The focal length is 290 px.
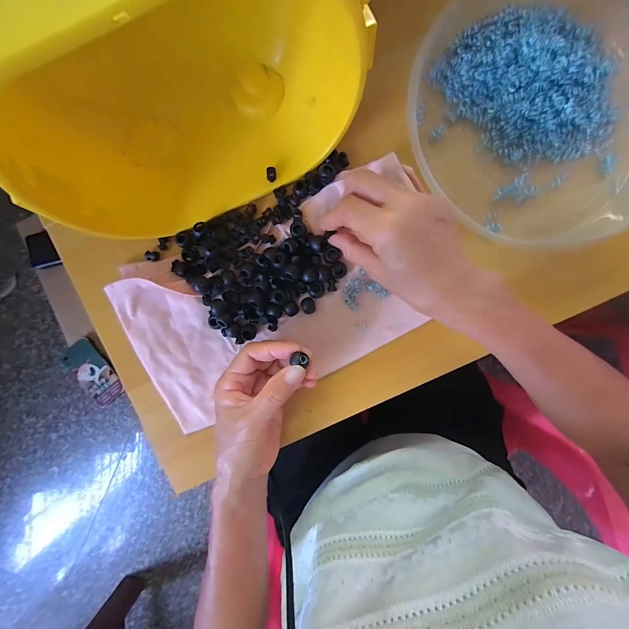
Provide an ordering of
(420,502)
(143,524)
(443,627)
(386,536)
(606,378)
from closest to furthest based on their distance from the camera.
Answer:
(443,627) → (606,378) → (386,536) → (420,502) → (143,524)

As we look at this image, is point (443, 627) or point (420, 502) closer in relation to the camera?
point (443, 627)

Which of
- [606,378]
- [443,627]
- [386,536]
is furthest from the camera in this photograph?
[386,536]

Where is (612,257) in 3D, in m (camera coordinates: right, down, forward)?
(0.286, -0.055, 0.283)

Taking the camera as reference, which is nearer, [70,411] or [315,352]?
[315,352]

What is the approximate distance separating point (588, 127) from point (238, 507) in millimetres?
459

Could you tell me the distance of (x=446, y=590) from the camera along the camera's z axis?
0.190m

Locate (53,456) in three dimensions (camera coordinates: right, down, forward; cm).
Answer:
(-81.4, 44.1, 90.9)

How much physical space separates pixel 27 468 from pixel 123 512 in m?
0.351

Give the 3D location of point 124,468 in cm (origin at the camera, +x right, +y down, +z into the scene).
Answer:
(-57.0, 46.1, 87.4)

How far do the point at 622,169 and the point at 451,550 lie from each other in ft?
1.198

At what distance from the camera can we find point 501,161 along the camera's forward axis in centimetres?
27.4

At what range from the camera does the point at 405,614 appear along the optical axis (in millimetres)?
186

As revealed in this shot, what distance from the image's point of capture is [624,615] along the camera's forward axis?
0.479 ft

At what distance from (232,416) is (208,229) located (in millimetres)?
169

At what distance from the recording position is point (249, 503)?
0.260 metres

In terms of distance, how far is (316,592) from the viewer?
221 millimetres

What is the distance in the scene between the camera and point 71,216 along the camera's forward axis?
0.218 meters

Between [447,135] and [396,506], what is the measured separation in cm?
36.0

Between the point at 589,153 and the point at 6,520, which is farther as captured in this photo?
the point at 6,520

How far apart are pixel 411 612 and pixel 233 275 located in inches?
11.01

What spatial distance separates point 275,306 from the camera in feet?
0.897

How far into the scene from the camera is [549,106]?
0.255 m
